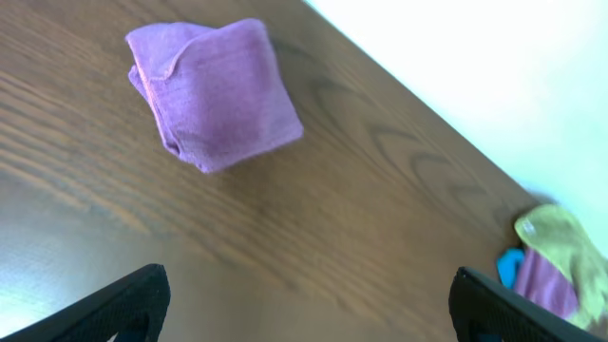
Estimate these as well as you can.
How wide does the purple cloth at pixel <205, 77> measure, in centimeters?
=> 13.4
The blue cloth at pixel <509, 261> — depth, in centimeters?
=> 59.0
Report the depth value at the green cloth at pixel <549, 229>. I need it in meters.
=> 0.619
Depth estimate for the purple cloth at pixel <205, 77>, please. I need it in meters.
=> 0.304
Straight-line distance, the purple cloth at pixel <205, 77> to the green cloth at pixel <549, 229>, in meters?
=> 0.702
